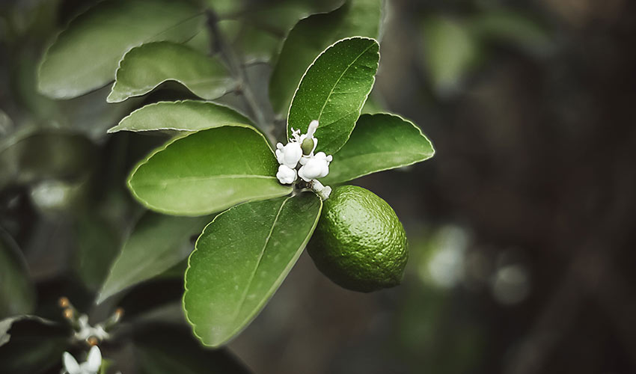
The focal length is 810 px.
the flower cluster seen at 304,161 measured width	2 centimetres.
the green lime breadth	4 centimetres.
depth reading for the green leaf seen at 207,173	30 centimetres.
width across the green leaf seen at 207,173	3 centimetres.
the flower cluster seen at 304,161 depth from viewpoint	32 centimetres.
